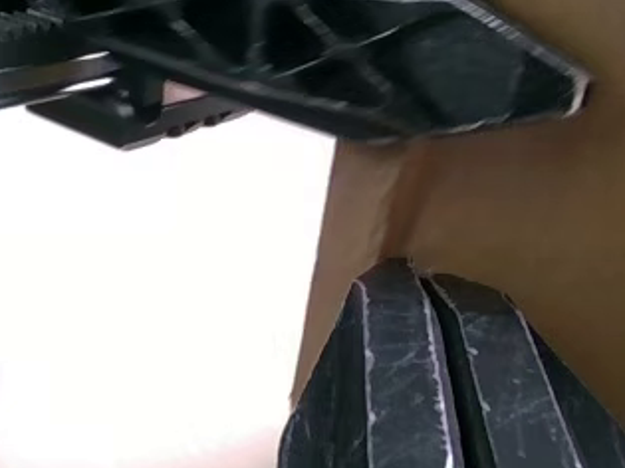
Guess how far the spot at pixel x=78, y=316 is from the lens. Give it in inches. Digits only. 10.0
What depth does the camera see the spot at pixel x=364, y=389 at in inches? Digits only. 2.6
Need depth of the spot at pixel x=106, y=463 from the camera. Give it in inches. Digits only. 8.3
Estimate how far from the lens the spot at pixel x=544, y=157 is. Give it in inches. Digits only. 3.5
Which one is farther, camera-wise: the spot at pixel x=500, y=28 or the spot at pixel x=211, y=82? spot at pixel x=211, y=82
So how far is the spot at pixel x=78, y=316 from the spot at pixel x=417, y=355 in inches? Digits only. 7.9
